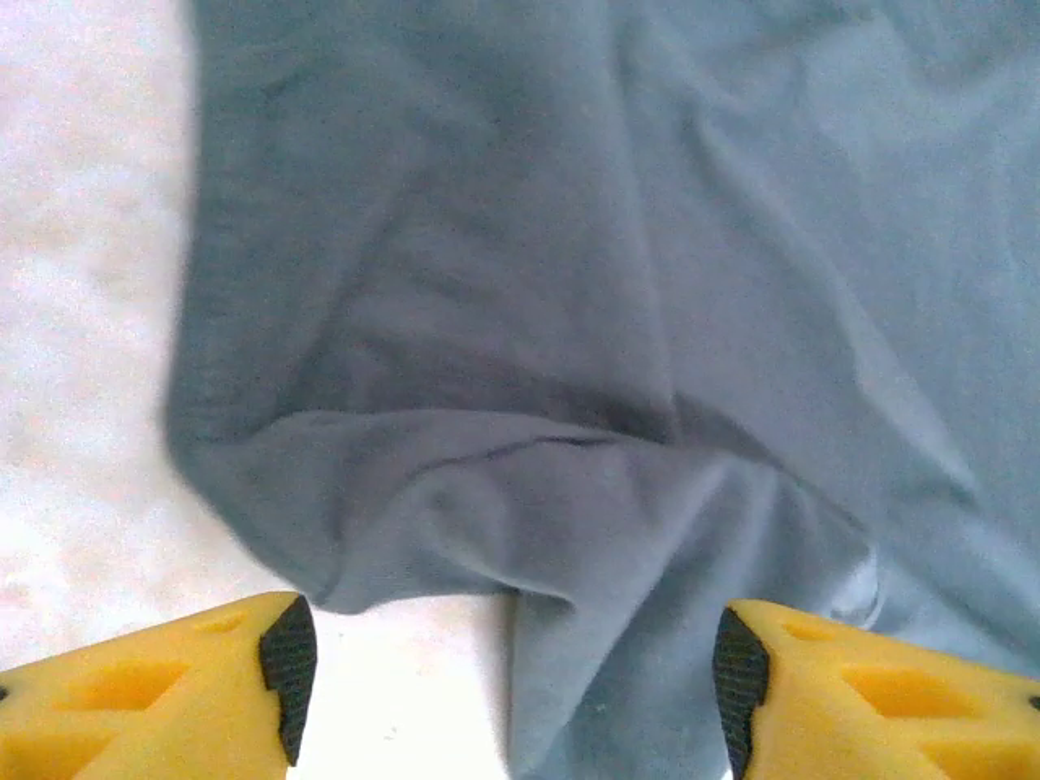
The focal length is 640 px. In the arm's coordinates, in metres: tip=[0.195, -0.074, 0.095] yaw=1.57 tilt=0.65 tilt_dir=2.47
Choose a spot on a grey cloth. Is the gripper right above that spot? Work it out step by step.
Grey cloth: pixel (615, 312)
Where the gripper would land: (400, 548)
Gap right in the image ≈ 0.074 m
Gap up in the image ≈ 0.065 m
Image right, in the arm's axes = (cos(yaw), sin(yaw)) = (cos(1.57), sin(1.57)) = (0.001, 1.000)
Image up, in the arm's axes = (-sin(yaw), cos(yaw)) = (-1.000, 0.001)
Move = gap right × image right + gap up × image up = 0.074 × (0.001, 1.000) + 0.065 × (-1.000, 0.001) = (-0.065, 0.074) m
Goal = tip + move = (0.195, -0.074) + (-0.065, 0.074) = (0.130, 0.000) m
Length of the move = √((-0.065)² + 0.074²) = 0.098 m
Lined up (within 0.02 m)? 0.098 ≥ 0.02, so no
